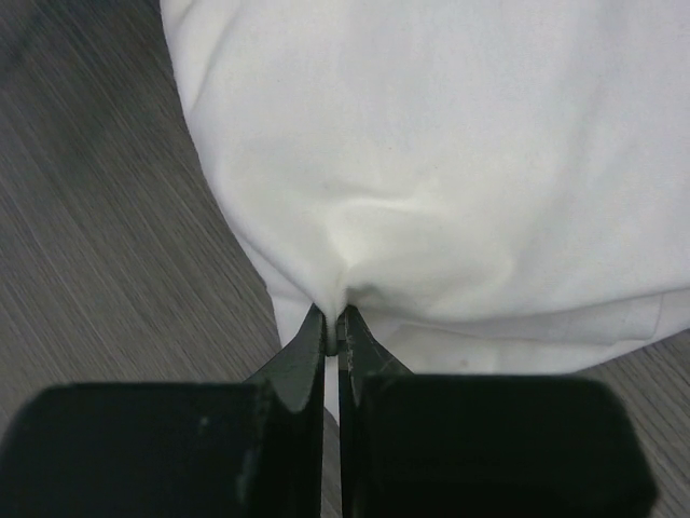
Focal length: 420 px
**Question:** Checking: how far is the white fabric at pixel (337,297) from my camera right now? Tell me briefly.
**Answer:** From the lens, the white fabric at pixel (337,297) is about 14.0cm away.

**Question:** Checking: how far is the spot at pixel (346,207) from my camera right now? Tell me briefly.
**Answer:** From the lens, the spot at pixel (346,207) is about 14.7cm away.

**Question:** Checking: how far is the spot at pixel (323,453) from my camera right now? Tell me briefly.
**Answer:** From the lens, the spot at pixel (323,453) is about 20.2cm away.

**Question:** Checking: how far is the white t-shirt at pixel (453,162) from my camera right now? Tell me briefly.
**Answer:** From the lens, the white t-shirt at pixel (453,162) is about 14.1cm away.

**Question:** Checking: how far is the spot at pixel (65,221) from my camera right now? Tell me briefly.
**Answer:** From the lens, the spot at pixel (65,221) is about 24.4cm away.

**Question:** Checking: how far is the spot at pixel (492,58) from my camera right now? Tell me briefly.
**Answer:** From the lens, the spot at pixel (492,58) is about 13.8cm away.

